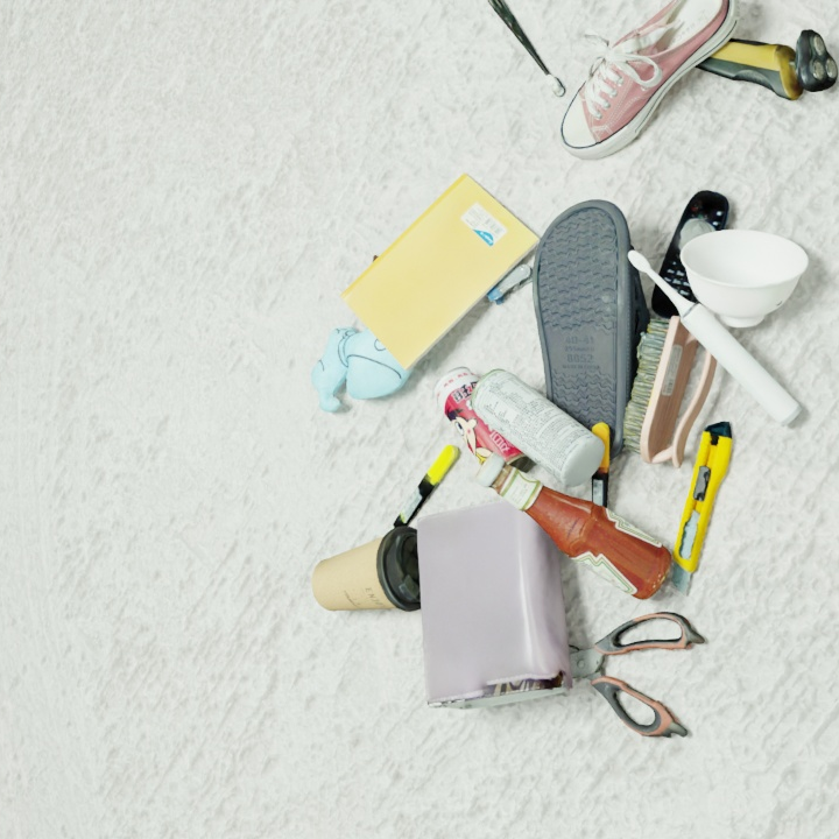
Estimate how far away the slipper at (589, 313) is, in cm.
109.9
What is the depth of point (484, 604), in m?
1.04
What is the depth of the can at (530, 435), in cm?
107.8
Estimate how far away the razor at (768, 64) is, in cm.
106.4
